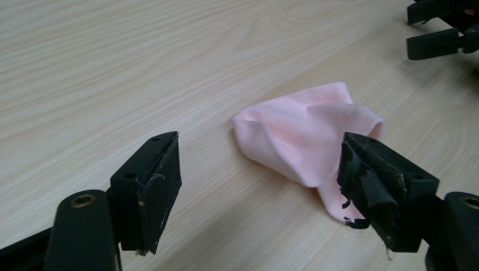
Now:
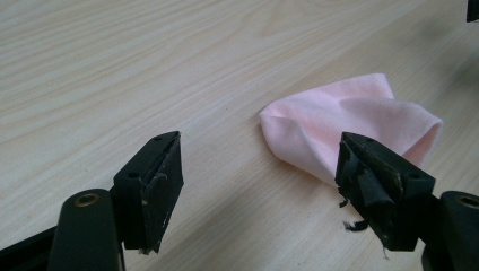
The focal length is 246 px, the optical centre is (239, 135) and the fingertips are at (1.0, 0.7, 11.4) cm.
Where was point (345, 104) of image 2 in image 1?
[310, 109]
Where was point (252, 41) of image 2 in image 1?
[229, 54]
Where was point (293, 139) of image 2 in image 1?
[259, 139]
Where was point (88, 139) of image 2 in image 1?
[72, 141]
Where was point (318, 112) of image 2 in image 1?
[285, 116]
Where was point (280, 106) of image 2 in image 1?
[252, 112]
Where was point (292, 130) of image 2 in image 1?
[258, 131]
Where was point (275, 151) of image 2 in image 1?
[245, 152]
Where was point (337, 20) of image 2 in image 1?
[308, 37]
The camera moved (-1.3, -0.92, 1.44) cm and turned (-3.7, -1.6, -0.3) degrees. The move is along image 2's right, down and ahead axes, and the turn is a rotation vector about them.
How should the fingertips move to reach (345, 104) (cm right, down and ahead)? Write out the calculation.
In image 1: (310, 109)
Lens distortion: small
With the camera's turn undone = (310, 109) rotated by (3.7, 1.6, 0.3) degrees = (318, 93)
Parallax in x = 318 - 345 = -27 px
Pixels from centre = 318 - 239 = 79 px
Depth = (focal length * move right - pixels from centre * move ahead) / parallax = (246 * (-1.3) - 79 * 1.44) / (-27) = (-319.8 - 113.76) / (-27) = -433.56 / (-27) = 16.1 cm
Right of the camera = (x - centre x) * depth / focal length = (345 - 239) * 16.1 / 246 = 6.9 cm
Down from the camera = (y - centre y) * depth / focal length = (104 - 135) * 16.1 / 246 = -2.0 cm
From the fingertips = (right, down, depth) - fingertips = (6.9, -2.0, 16.1) - (1.0, 0.7, 11.4) = (5.9, -2.7, 4.7) cm
Between the fingers? no
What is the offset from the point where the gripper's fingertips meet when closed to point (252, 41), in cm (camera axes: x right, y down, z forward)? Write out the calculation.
In image 1: (229, 54)
Lens distortion: small
With the camera's turn undone = (229, 54) rotated by (3.7, 1.6, 0.3) degrees = (236, 36)
Parallax in x = 236 - 252 = -16 px
Pixels from centre = 236 - 239 = -3 px
Depth = (focal length * move right - pixels from centre * move ahead) / parallax = (246 * (-1.3) - (-3) * 1.44) / (-16) = (-319.8 - (-4.32)) / (-16) = -315.48 / (-16) = 19.7 cm
Right of the camera = (x - centre x) * depth / focal length = (252 - 239) * 19.7 / 246 = 1.0 cm
Down from the camera = (y - centre y) * depth / focal length = (41 - 135) * 19.7 / 246 = -7.5 cm
From the fingertips = (right, down, depth) - fingertips = (1.0, -7.5, 19.7) - (1.0, 0.7, 11.4) = (0.0, -8.2, 8.3) cm
Between the fingers? no
